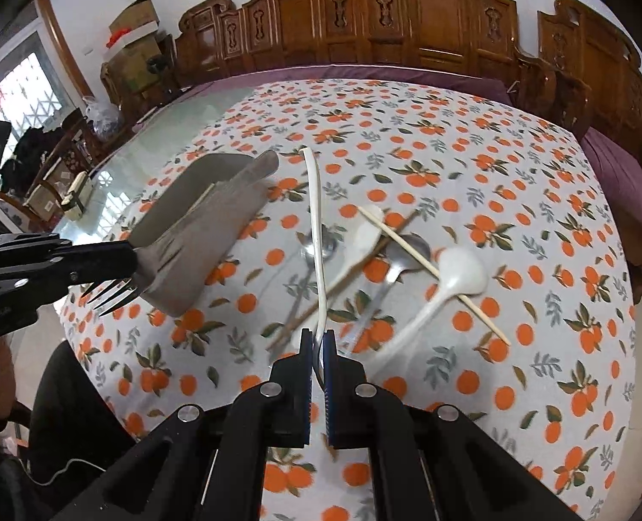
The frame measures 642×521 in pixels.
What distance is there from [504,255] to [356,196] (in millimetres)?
181

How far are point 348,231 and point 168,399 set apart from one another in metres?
0.257

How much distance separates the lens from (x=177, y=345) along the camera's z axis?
235 millimetres

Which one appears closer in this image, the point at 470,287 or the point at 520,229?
the point at 470,287

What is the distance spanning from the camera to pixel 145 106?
131.3 cm

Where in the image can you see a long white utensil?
(316, 241)

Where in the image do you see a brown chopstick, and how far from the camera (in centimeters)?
(344, 280), 24.5 centimeters

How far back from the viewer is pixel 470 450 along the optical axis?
49 millimetres

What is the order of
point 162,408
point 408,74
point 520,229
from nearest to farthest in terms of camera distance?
point 162,408 < point 520,229 < point 408,74

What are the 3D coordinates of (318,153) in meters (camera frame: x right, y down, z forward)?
(-0.004, -0.159, 0.369)

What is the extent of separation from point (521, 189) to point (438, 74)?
2.907ft

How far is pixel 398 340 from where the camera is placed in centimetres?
20.4

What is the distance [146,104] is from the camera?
131.0 cm

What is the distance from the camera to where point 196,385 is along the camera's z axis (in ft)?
0.683

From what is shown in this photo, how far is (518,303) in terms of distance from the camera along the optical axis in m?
0.196

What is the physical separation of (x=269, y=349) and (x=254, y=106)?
1.897 feet

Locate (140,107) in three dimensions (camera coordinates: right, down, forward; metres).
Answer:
(-1.254, -1.103, 1.290)

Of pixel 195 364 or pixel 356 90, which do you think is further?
pixel 356 90

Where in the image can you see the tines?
(113, 295)

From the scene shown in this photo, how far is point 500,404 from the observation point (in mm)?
153

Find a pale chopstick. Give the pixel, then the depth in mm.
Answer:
[433,269], 219 mm
